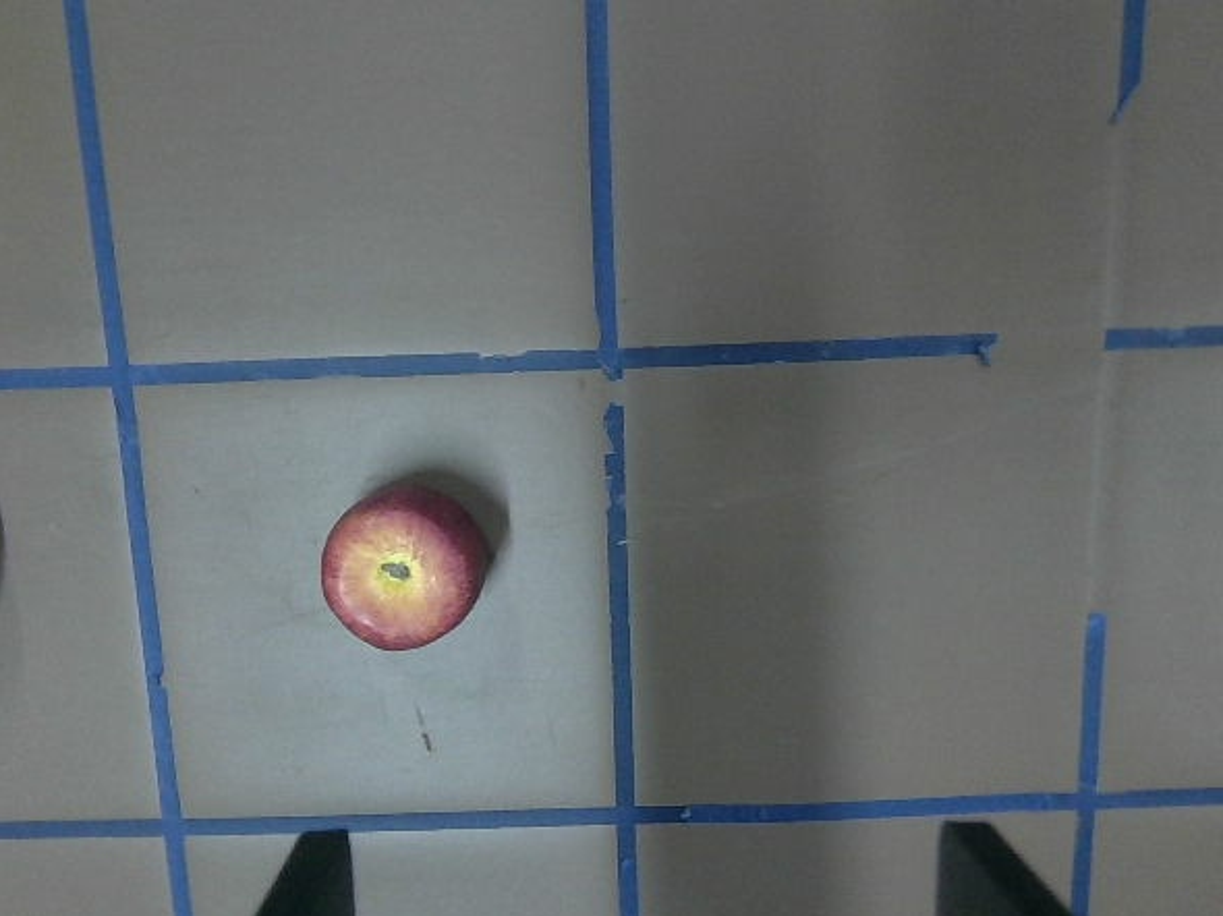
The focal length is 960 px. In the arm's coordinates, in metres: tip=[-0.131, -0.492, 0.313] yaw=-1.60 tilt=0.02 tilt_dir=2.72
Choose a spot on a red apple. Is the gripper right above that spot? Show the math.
Red apple: at (405, 554)
Spot straight below the gripper: (600, 530)
Gap right in the image: about -0.086 m
Gap up in the image: about 0.001 m
Image right, in the arm's axes = (cos(yaw), sin(yaw)) = (cos(-1.60), sin(-1.60)) = (-0.029, -1.000)
Image up, in the arm's axes = (-sin(yaw), cos(yaw)) = (1.000, -0.029)
Move = gap right * image right + gap up * image up = -0.086 * (-0.029, -1.000) + 0.001 * (1.000, -0.029) = (0.003, 0.086) m
Target = tip + move = (-0.131, -0.492) + (0.003, 0.086) = (-0.128, -0.406) m
Distance to move = sqrt(0.003^2 + 0.086^2) = 0.086 m
Lined up (within 0.02 m)? 0.086 >= 0.02, so no
